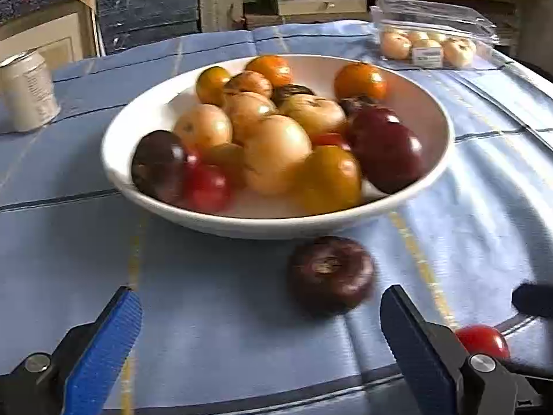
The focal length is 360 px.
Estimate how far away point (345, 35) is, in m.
0.522
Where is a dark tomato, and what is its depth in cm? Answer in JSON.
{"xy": [331, 274], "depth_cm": 15.8}
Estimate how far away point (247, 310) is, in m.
0.169
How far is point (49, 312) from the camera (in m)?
0.169
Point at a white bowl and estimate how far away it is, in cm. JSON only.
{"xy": [434, 125], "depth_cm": 23.3}
